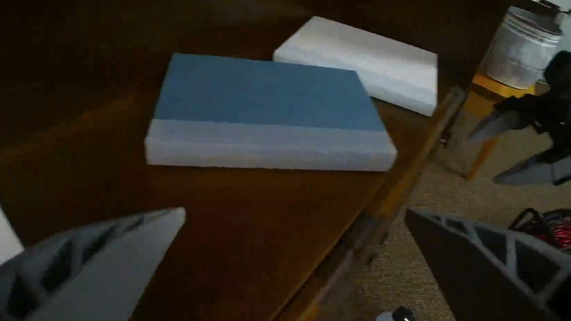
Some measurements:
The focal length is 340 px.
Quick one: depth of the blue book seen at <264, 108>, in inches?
14 inches.
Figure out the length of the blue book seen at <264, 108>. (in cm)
24 centimeters.
